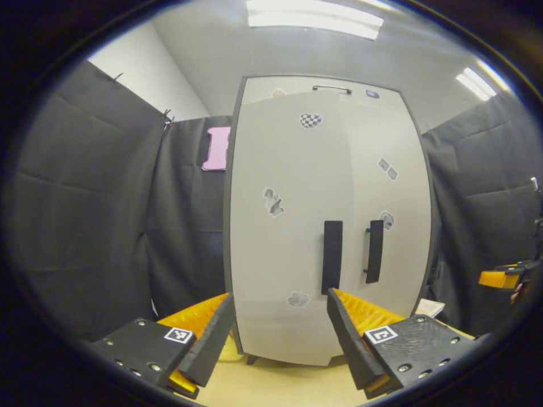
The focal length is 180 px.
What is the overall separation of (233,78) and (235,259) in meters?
2.514

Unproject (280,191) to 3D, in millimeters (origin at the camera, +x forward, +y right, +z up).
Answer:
(370, 18, 27)

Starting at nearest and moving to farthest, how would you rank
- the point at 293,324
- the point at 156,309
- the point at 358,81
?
the point at 293,324 → the point at 358,81 → the point at 156,309

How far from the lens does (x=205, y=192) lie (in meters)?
0.955

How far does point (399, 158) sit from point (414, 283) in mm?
388

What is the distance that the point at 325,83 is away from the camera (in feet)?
1.502

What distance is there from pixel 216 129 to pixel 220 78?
1.552 meters

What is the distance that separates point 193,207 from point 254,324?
766mm

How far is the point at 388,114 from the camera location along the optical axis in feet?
1.321

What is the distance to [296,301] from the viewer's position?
1.082 ft

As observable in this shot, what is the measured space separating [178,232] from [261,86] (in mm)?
881

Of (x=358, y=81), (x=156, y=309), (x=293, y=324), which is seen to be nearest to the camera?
(x=293, y=324)

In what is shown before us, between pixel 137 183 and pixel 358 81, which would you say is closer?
pixel 358 81

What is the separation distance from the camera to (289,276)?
342 millimetres

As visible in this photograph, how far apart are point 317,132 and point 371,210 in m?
0.227

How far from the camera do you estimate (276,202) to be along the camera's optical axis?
369 millimetres

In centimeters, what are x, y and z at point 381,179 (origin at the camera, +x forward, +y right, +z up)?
(35.0, 24.7, 6.3)

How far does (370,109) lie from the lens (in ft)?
1.318

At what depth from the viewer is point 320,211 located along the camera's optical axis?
34.2cm

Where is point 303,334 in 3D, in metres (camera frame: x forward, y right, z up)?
(0.318, 0.070, -0.355)

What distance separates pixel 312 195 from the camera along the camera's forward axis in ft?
1.151

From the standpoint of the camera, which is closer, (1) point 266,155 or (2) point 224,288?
(1) point 266,155

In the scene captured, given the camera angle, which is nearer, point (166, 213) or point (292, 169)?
point (292, 169)
